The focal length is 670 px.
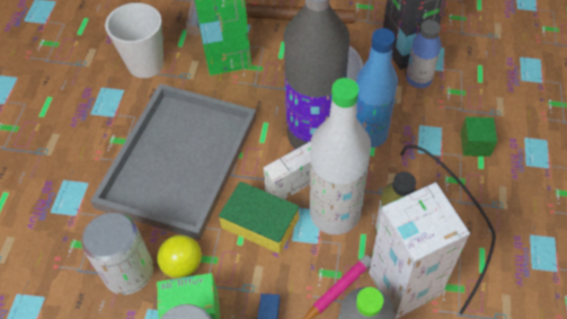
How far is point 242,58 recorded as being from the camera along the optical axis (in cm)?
112.3

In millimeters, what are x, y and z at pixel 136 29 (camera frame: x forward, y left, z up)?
(1132, 240, 215)

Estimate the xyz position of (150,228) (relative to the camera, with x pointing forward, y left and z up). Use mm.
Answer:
(1002, 188, -97)

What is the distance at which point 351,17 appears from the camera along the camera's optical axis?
1.179m

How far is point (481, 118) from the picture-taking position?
1.029 m

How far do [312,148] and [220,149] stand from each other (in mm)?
260

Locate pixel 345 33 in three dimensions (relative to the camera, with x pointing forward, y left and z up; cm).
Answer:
(86.5, -8.0, 16.5)

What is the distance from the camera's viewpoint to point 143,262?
0.913 meters

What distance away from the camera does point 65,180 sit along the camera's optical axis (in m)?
1.047

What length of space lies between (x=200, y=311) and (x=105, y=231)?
174mm

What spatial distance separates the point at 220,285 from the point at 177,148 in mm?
235

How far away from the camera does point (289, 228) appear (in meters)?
0.961

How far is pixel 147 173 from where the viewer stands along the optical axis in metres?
1.046

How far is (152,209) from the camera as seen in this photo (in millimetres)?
1014

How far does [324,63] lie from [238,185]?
23.4 centimetres

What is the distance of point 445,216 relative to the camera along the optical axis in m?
0.771
